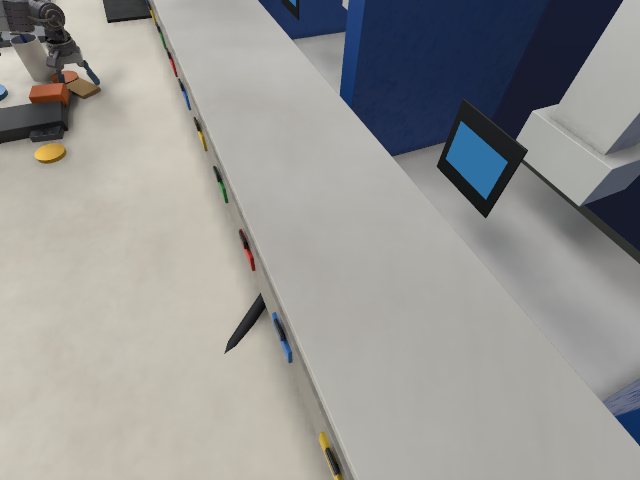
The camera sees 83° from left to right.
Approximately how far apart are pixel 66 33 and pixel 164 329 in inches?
33.47

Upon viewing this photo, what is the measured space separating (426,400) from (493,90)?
4.400 feet

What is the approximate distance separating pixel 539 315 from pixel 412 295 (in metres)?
0.75

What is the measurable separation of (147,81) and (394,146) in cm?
86.7

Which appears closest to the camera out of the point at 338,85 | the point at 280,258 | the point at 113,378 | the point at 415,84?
the point at 280,258

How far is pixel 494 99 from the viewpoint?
55.35 inches

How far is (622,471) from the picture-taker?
0.35 meters

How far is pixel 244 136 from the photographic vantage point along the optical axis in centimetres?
65.1

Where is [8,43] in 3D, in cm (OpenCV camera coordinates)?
(-104.1, -65.7, 120.3)

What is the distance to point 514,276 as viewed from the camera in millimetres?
1083

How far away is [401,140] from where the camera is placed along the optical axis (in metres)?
1.36

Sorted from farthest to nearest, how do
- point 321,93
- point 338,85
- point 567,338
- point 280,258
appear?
point 338,85 → point 567,338 → point 321,93 → point 280,258

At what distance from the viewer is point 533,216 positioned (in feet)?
4.07

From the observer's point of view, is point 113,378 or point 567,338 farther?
point 567,338

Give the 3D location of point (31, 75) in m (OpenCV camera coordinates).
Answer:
(-0.863, -0.492, 1.076)

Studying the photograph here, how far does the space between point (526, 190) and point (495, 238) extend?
0.974 feet

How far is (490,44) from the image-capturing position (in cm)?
118.7

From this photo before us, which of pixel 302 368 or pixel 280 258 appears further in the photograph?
pixel 280 258

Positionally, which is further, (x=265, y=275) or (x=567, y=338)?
(x=567, y=338)

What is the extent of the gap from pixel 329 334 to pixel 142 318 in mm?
391

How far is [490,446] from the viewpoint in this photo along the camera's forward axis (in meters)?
0.36

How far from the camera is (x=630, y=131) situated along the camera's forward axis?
2.538 feet

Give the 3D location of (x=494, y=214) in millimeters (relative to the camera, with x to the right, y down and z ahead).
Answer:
(601, -88, 1238)
